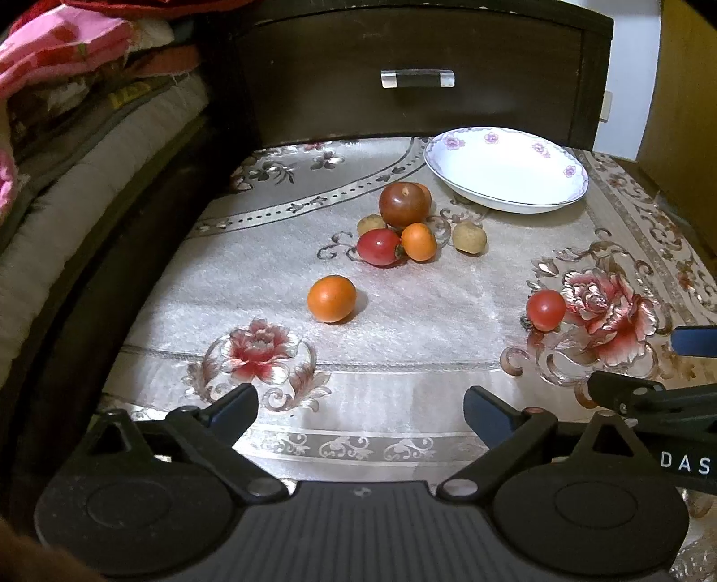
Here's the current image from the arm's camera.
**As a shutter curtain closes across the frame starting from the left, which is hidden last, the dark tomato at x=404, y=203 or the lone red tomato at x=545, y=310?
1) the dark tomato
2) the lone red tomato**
2) the lone red tomato

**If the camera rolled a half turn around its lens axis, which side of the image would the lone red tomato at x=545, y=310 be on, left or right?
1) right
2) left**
2) left

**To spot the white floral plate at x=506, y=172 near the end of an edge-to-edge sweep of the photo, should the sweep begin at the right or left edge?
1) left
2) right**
1) left

